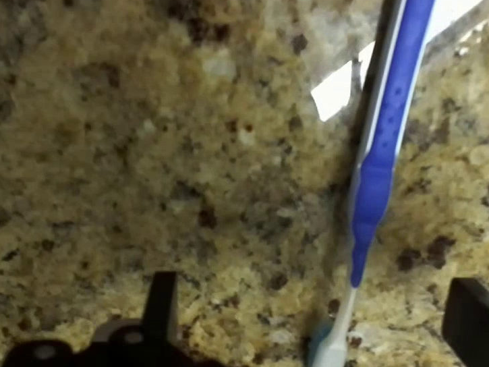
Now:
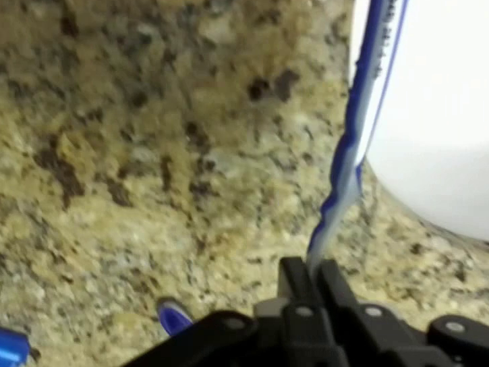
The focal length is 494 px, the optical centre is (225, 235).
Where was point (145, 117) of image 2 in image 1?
[284, 299]
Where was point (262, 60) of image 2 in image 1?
[412, 229]
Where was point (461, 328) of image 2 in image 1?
on the gripper
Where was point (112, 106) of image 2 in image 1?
[249, 290]
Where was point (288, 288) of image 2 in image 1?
on the gripper
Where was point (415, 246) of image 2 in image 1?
out of view
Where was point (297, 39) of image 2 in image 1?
[452, 204]
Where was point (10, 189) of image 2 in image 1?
out of view
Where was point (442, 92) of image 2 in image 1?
out of view
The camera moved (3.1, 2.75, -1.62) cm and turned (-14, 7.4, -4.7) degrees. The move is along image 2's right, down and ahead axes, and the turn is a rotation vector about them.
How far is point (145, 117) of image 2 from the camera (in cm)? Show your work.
In image 1: (284, 299)
Lens distortion: small
Without the rotation = (284, 299) rotated by (14, -7.4, 4.7) degrees = (219, 180)
Shift in x = 219 - 145 = 74 px
Pixels from centre = 219 - 225 = -6 px
Depth = (focal length * move right - pixels from centre * move ahead) / shift = (494 * 3.1 - (-6) * (-1.62)) / 74 = (1531.4 - 9.72) / 74 = 1521.68 / 74 = 20.6 cm
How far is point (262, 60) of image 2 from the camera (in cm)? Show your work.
In image 1: (412, 229)
Lens distortion: small
Without the rotation = (412, 229) rotated by (14, -7.4, 4.7) degrees = (351, 121)
Shift in x = 351 - 262 = 89 px
Pixels from centre = 351 - 225 = 126 px
Depth = (focal length * move right - pixels from centre * move ahead) / shift = (494 * 3.1 - 126 * (-1.62)) / 89 = (1531.4 - (-204.12)) / 89 = 1735.52 / 89 = 19.5 cm
